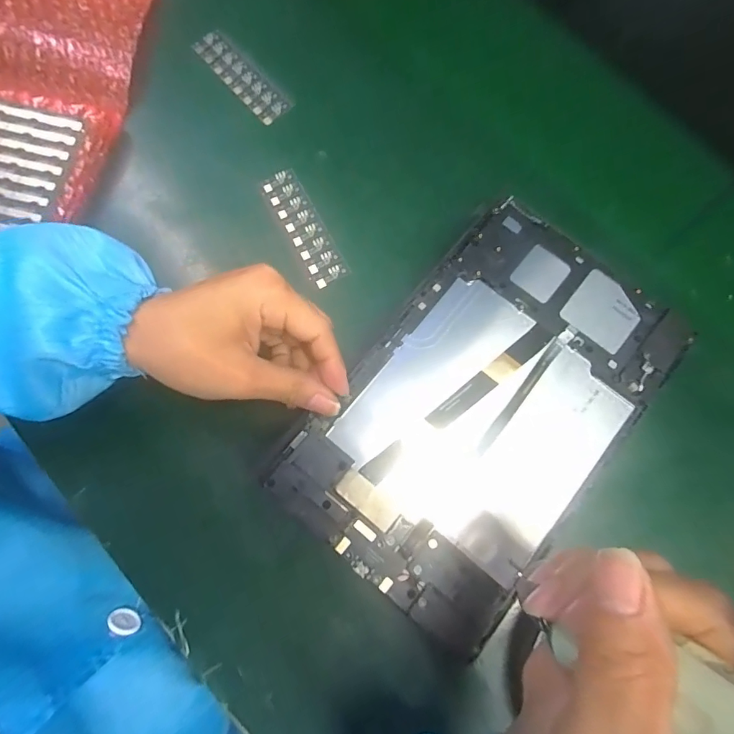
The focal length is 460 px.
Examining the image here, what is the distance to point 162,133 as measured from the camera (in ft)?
1.123

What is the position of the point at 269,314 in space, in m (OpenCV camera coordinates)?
(-0.049, -0.026, 0.231)

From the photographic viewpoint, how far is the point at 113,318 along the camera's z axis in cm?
22.0

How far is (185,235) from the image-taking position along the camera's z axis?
32.4 centimetres

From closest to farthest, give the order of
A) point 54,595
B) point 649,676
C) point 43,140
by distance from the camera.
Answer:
point 649,676, point 54,595, point 43,140

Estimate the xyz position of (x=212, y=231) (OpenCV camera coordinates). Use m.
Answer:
(-0.110, -0.096, 0.325)

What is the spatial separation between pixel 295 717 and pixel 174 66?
45.0cm

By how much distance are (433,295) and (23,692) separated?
0.960ft

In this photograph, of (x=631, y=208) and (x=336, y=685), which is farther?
(x=631, y=208)

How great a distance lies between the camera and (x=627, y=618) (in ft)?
0.422

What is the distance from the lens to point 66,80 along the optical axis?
0.341 meters

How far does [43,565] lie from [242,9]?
1.384ft

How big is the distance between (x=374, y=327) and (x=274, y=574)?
16.7cm

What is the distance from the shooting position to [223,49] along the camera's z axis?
0.357m

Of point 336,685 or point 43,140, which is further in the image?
point 43,140

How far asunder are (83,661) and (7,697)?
4.5 centimetres

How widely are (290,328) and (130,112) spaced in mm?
243

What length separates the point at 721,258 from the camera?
13.09 inches

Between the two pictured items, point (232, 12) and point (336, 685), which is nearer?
point (336, 685)

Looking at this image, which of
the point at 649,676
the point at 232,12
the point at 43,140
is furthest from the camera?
the point at 232,12

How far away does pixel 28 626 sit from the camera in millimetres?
238

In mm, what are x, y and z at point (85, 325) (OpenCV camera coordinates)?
(-133, -20, 217)

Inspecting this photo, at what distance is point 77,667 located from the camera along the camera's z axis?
9.67 inches
